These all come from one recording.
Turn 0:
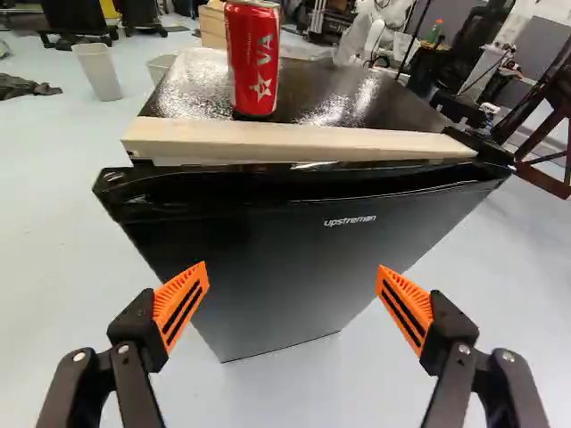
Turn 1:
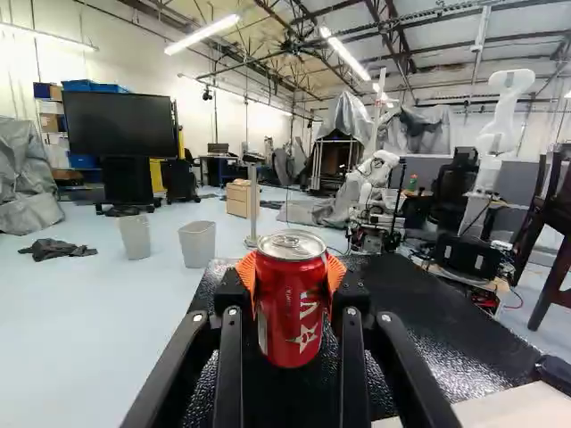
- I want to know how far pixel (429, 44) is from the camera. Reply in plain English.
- It's roughly 555 cm from the lens.
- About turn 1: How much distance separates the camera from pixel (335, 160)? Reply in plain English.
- 566 cm from the camera.
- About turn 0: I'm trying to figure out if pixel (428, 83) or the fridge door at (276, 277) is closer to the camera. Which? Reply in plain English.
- The fridge door at (276, 277) is in front.
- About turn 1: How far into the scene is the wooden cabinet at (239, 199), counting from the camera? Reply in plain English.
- Approximately 359 cm.
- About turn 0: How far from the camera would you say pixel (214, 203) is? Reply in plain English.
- Roughly 21 cm.
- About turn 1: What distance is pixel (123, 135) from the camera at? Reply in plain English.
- Depth: 305 cm.
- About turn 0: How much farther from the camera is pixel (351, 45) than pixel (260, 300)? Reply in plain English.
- Close to 213 cm.
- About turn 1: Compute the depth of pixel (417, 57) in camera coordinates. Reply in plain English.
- It's about 610 cm away.
